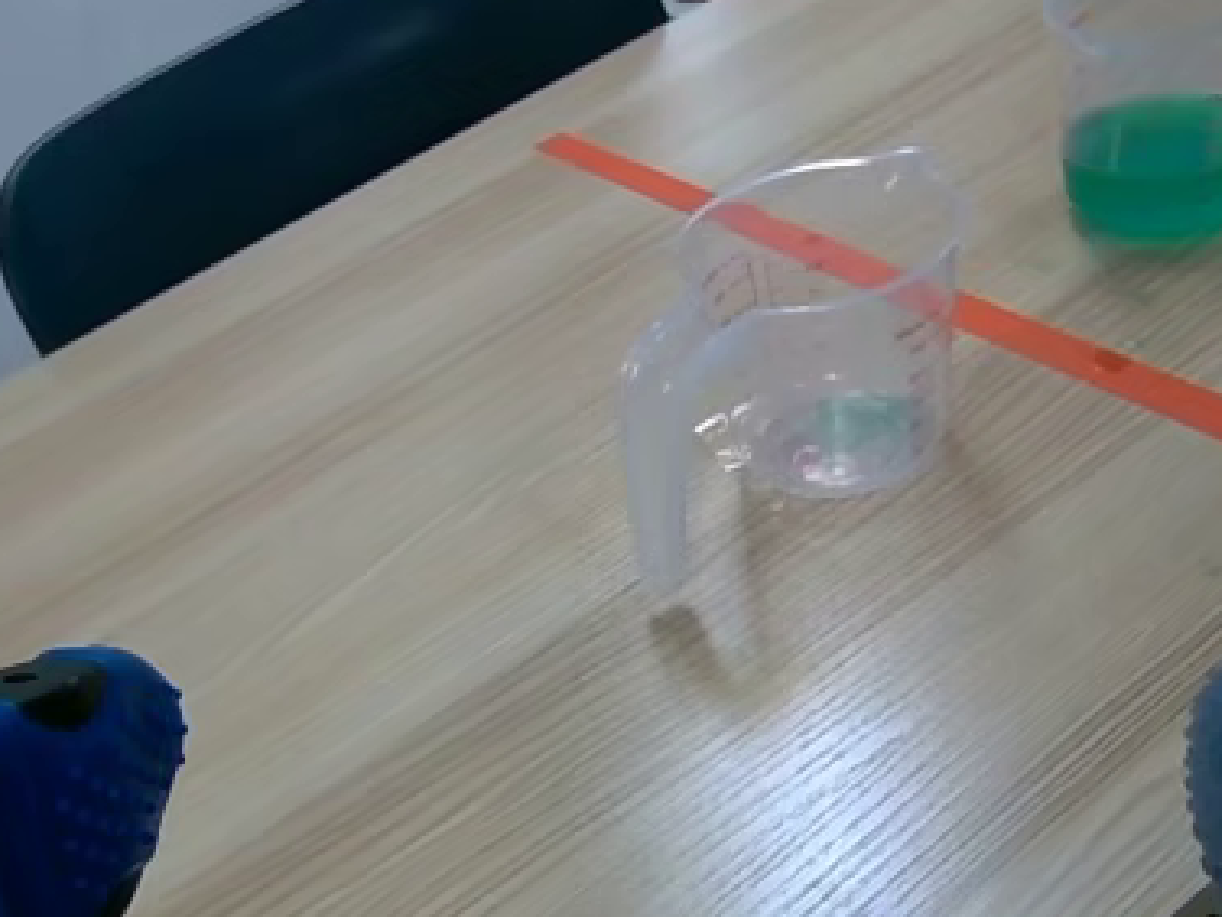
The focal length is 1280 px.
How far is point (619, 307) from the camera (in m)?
0.564
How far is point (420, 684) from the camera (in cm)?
42.9
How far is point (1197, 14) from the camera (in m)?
0.502
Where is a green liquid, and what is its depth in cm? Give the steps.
Pixel: (1165, 170)
Edges: (1168, 99), (1168, 242)
Apparent span = 242 − 99 = 143 px
Physical span ≈ 5.3 cm
Distance from the camera = focal length × physical span / apparent span = 1280 × 5.3 / 143 = 47.4 cm
